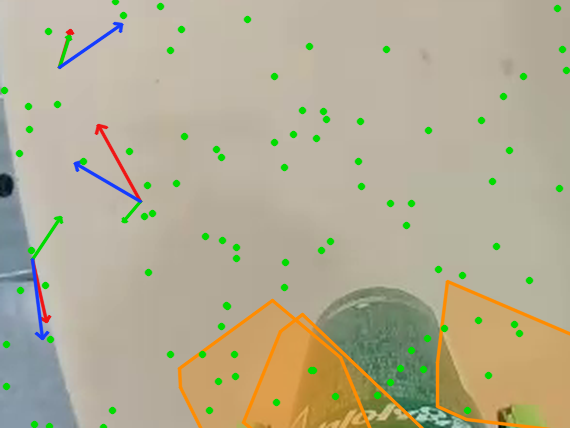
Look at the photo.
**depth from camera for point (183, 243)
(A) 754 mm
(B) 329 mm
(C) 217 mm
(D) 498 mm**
D

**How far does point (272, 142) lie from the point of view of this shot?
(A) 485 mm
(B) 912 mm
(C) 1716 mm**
A

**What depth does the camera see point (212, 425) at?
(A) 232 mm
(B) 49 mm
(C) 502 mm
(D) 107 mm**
C

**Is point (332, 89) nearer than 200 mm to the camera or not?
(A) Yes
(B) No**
B

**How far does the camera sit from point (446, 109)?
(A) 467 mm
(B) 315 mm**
A

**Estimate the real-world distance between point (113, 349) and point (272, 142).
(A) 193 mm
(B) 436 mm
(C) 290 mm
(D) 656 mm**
A

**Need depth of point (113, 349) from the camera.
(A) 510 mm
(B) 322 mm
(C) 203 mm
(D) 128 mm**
A

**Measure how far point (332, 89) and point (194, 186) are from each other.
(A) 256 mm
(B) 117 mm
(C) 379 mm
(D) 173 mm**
B

